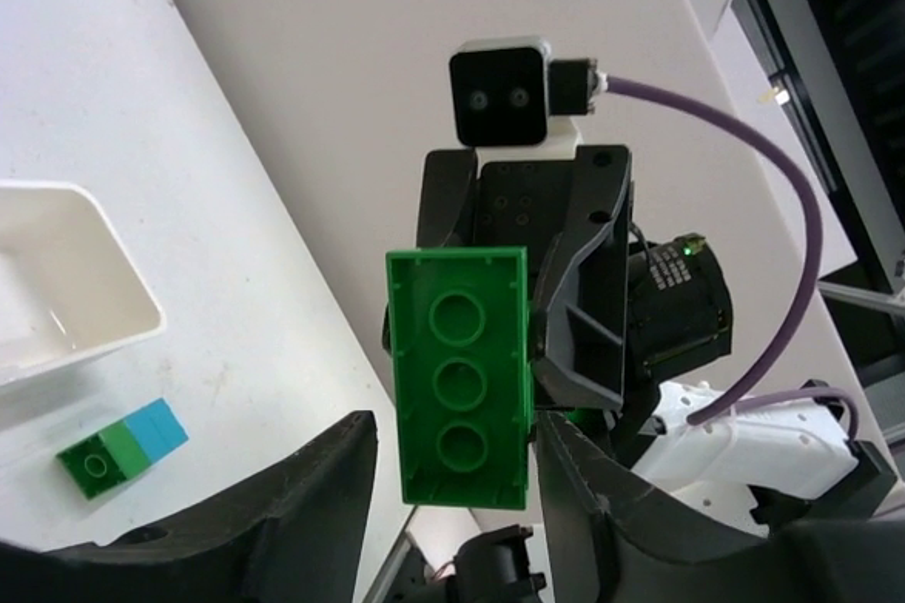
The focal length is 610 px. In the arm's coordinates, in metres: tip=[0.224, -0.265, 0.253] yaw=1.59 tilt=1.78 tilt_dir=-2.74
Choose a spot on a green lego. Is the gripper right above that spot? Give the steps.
Green lego: at (458, 301)
Going straight down, the gripper lands at: (447, 431)
Error right in the image ≈ -0.027 m
Error up in the image ≈ 0.004 m
Image right, in the arm's axes = (cos(yaw), sin(yaw)) = (cos(1.59), sin(1.59)) = (-0.019, 1.000)
Image up, in the arm's axes = (-sin(yaw), cos(yaw)) = (-1.000, -0.019)
Move = error right × image right + error up × image up = -0.027 × (-0.019, 1.000) + 0.004 × (-1.000, -0.019) = (-0.003, -0.027) m
Target = tip + move = (0.224, -0.265) + (-0.003, -0.027) = (0.221, -0.292) m
Length of the move = √((-0.003)² + (-0.027)²) = 0.027 m
Lined up (within 0.02 m)? 0.027 ≥ 0.02, so no
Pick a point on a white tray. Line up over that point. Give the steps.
White tray: at (71, 301)
Going straight down, the gripper lands at: (447, 431)
Error right in the image ≈ -0.082 m
Error up in the image ≈ 0.215 m
Image right, in the arm's axes = (cos(yaw), sin(yaw)) = (cos(1.59), sin(1.59)) = (-0.019, 1.000)
Image up, in the arm's axes = (-sin(yaw), cos(yaw)) = (-1.000, -0.019)
Move = error right × image right + error up × image up = -0.082 × (-0.019, 1.000) + 0.215 × (-1.000, -0.019) = (-0.213, -0.086) m
Target = tip + move = (0.224, -0.265) + (-0.213, -0.086) = (0.011, -0.351) m
Length of the move = √((-0.213)² + (-0.086)²) = 0.230 m
Already lined up (within 0.02 m)? 0.230 ≥ 0.02, so no
